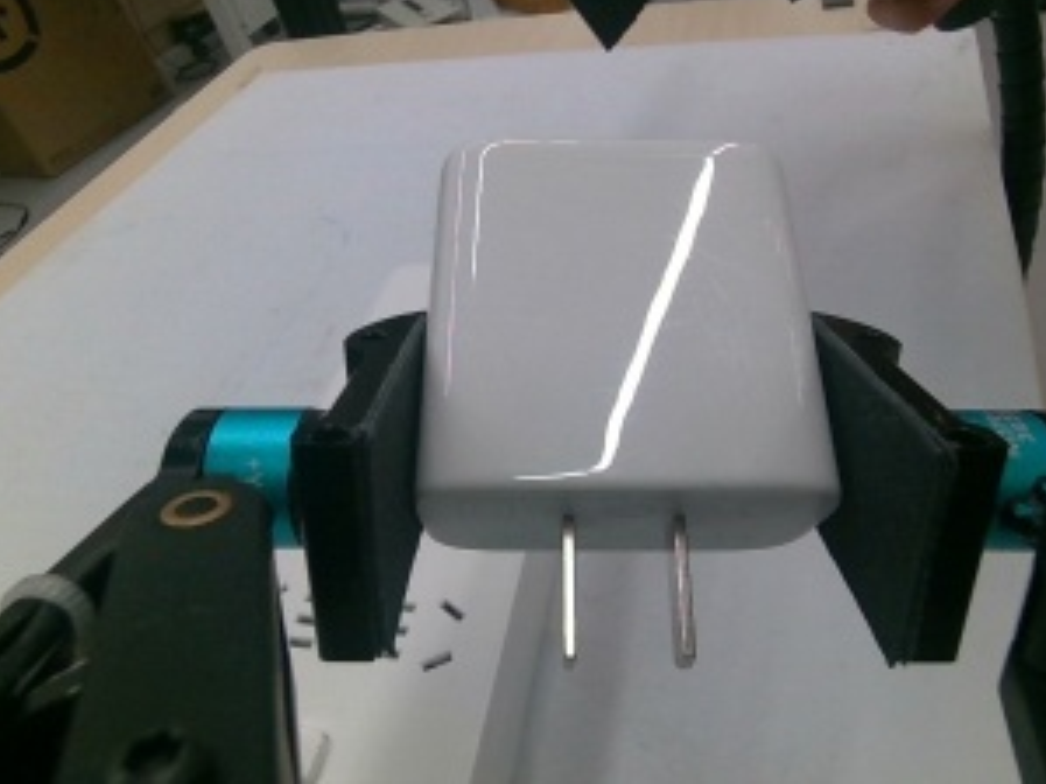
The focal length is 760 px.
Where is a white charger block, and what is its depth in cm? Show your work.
Location: (624, 390)
Opposite edges: (428, 344), (813, 344)
Apparent size = 813 - 428 = 385 px
True size ~ 4.8 cm
Distance = focal length * true size / apparent size = 760 * 4.8 / 385 = 9.5 cm
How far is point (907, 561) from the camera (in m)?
0.075
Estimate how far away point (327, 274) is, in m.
0.376
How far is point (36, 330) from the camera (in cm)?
39.3
